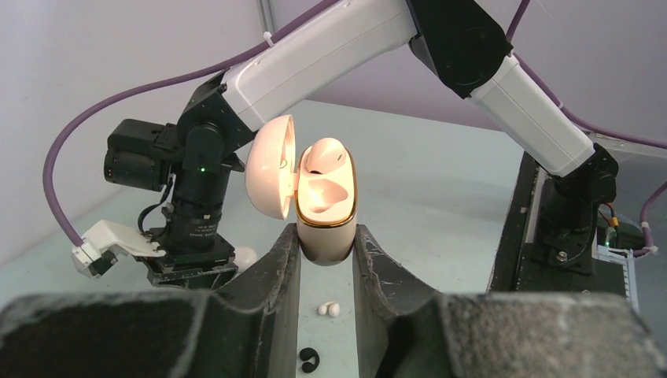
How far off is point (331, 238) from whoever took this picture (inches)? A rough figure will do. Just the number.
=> 5
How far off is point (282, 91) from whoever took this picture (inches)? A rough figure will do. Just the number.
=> 12
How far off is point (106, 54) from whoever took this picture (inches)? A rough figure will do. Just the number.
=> 24
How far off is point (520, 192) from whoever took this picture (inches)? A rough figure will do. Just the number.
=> 23
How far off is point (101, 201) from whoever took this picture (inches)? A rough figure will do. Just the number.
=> 27
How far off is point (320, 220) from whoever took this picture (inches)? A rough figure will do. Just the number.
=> 4
